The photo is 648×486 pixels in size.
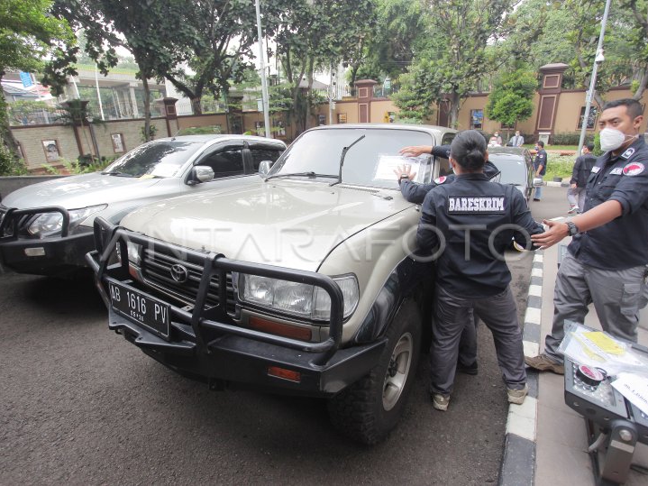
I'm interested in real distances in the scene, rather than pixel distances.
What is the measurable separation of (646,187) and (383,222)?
1.55m

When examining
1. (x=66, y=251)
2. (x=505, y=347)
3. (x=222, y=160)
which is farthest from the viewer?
(x=222, y=160)

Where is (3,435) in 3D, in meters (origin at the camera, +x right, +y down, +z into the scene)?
(-2.00, 1.20, 2.32)

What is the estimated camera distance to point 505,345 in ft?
8.64

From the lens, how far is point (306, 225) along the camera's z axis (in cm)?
212

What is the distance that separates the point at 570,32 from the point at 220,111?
20727mm

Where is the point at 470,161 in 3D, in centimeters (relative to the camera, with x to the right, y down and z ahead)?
(86, -48, 227)

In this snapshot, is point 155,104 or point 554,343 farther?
point 155,104

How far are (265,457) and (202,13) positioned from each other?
62.5 ft

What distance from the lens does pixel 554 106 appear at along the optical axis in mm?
23376

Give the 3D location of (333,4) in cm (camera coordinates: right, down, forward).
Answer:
(51, -1262, 2007)

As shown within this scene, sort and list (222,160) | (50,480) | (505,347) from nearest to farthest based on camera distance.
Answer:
(50,480), (505,347), (222,160)

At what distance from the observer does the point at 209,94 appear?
21528 millimetres

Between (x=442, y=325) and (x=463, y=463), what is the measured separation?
0.81 metres

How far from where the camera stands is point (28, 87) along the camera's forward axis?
2628 centimetres

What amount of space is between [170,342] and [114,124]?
2072cm

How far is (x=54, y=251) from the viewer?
348 centimetres

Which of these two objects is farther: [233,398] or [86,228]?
[86,228]

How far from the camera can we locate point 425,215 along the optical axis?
7.64 feet

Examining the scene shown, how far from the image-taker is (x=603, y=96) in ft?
72.4

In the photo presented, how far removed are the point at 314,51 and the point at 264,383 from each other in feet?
71.0

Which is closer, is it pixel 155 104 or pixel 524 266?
pixel 524 266

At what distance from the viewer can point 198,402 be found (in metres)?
2.66
